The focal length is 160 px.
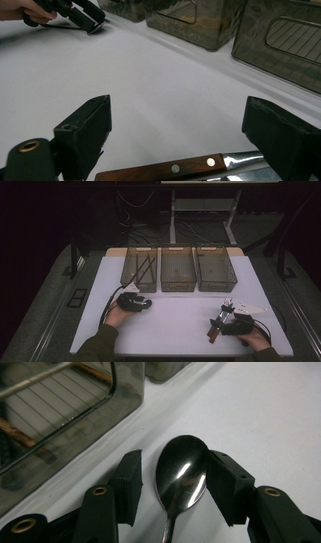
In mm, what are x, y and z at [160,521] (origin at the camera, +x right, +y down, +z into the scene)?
(0, 43, 101)

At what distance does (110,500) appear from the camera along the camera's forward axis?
0.060 m

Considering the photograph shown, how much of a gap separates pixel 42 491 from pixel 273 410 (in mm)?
206

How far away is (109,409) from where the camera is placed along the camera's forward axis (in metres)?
0.110

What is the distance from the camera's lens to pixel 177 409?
14.6 centimetres

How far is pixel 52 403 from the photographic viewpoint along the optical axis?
131mm

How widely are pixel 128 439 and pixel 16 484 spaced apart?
2.77 inches

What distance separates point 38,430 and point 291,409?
22.8 cm

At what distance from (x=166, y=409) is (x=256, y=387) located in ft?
0.356

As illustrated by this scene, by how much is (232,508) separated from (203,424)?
0.088 meters

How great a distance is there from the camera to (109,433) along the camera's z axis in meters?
0.126

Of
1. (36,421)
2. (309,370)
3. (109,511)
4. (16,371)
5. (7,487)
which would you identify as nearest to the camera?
(109,511)

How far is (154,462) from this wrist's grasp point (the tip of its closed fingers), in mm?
14

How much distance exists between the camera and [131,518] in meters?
0.074

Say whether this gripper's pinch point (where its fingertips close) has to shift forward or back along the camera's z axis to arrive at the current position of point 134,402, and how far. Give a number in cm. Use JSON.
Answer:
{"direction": "forward", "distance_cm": 1.8}

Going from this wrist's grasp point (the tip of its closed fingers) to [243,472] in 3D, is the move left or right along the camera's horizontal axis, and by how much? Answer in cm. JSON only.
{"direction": "right", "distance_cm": 2.5}

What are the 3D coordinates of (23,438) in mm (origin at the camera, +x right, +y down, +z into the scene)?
(-81, -8, 97)

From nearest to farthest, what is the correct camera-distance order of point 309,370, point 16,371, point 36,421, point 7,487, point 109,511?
point 109,511 < point 7,487 < point 36,421 < point 16,371 < point 309,370

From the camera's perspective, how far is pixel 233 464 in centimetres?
7.8

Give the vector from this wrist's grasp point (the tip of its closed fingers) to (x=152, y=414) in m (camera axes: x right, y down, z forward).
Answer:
(-0.017, -0.038, 0.027)

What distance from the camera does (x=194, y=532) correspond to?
10.0 cm

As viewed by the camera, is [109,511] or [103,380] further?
[103,380]

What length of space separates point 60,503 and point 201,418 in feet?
0.405

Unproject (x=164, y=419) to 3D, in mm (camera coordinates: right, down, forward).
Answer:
(4, -28, 139)

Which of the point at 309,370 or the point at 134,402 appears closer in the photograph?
the point at 134,402

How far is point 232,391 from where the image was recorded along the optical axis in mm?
167

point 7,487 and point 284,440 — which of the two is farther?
point 284,440
